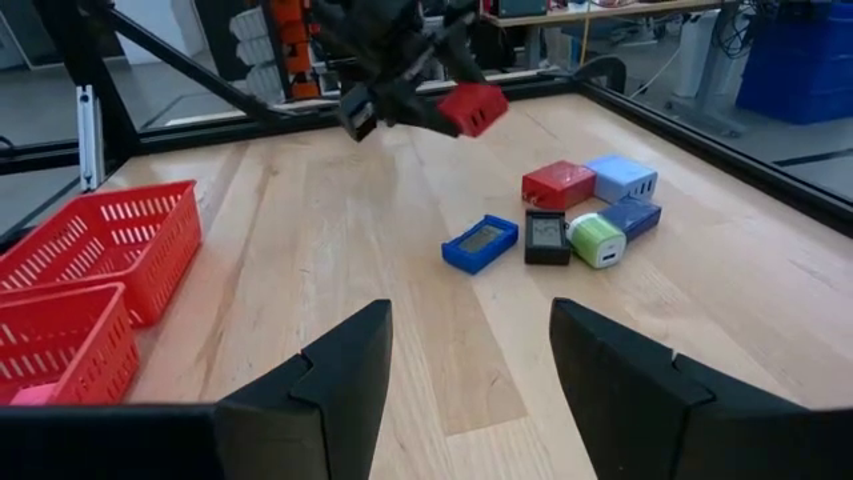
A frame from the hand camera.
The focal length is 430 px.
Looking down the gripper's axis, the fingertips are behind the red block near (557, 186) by 29.4 cm.
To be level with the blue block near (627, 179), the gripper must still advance 29.3 cm.
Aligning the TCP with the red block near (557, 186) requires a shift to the right.
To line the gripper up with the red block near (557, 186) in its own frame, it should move 10.7 cm right and 3.5 cm down.
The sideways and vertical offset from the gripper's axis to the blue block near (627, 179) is 17.0 cm right and 2.9 cm down.
